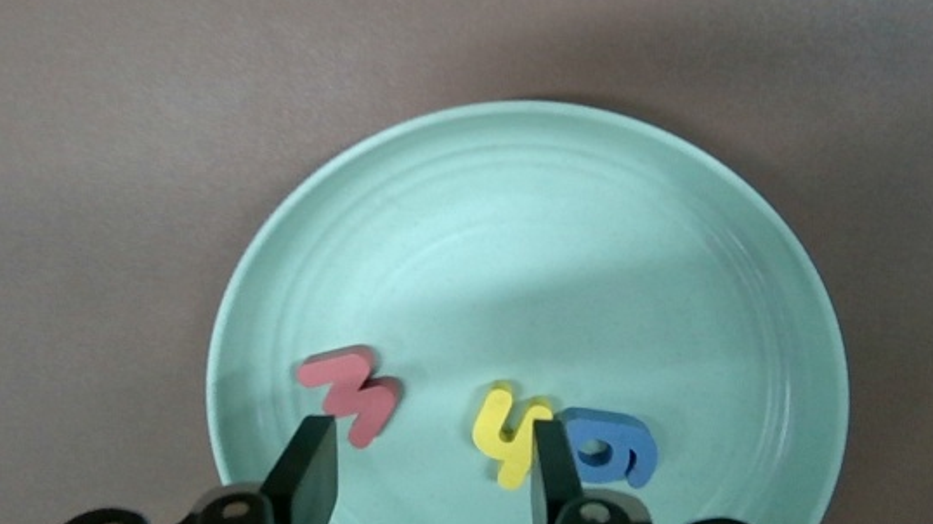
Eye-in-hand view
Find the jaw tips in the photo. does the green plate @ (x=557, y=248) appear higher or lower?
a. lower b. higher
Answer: b.
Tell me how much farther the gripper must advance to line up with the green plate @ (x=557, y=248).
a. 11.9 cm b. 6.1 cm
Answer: b.
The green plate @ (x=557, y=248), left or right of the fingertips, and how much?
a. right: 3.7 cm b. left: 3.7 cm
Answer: a.
